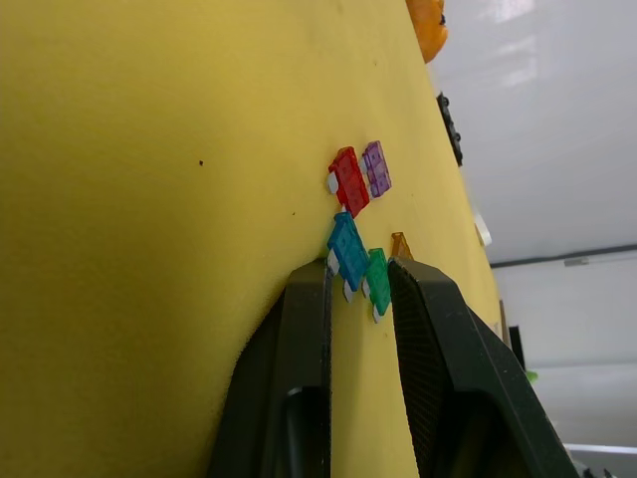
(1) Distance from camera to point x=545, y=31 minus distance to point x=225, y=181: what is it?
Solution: 77.0cm
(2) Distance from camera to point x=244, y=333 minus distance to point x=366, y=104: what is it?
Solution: -8.7cm
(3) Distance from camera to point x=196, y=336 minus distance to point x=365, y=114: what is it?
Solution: -9.3cm
